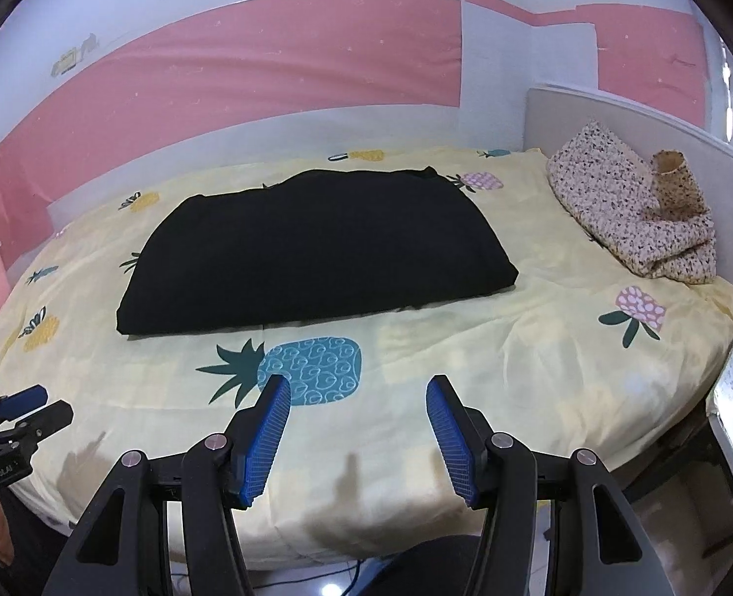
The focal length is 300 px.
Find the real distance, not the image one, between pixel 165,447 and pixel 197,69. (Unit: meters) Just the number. 1.031
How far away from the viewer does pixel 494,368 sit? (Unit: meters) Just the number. 0.275
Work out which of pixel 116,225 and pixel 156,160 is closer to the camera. pixel 116,225
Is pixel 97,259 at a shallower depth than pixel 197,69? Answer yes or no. Yes
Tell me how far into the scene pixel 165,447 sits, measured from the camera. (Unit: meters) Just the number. 0.204
